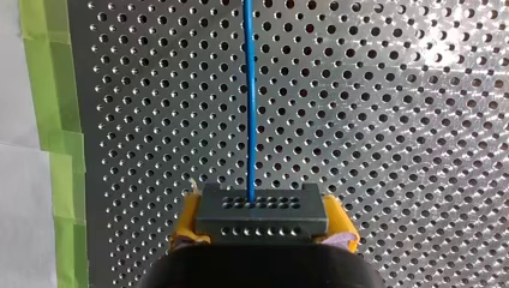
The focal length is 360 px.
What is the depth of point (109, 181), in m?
0.408
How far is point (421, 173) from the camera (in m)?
0.374
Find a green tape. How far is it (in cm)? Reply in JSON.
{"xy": [45, 22], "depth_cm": 35.8}
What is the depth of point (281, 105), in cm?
36.3
